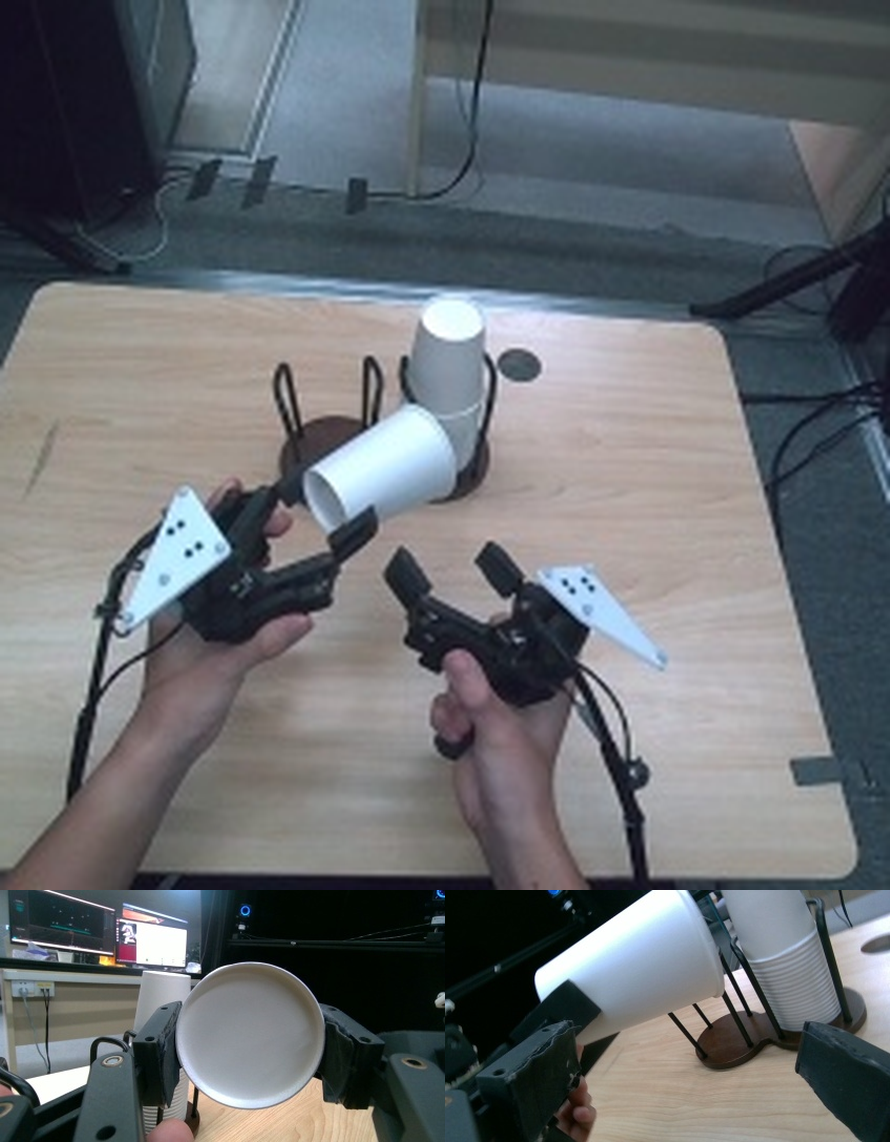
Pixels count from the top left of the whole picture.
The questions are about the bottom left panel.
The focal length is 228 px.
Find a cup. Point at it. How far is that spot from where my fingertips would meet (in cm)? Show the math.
Where the fingertips would meet: pixel (243, 1029), depth ≈ 11.2 cm
Cup: pixel (250, 1033), depth ≈ 9.4 cm
Ahead = object depth - fingertip depth = 9.4 - 11.2 = -1.8 cm
Right of the fingertips ≈ 0.1 cm
Down from the fingertips ≈ 0.1 cm
Distance = sqrt(ahead^2 + right^2 + down^2) = sqrt((-1.8)^2 + 0.1^2 + 0.1^2) = 1.8 cm
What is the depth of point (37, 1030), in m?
1.221
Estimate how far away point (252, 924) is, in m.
1.414
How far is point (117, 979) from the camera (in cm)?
143.1
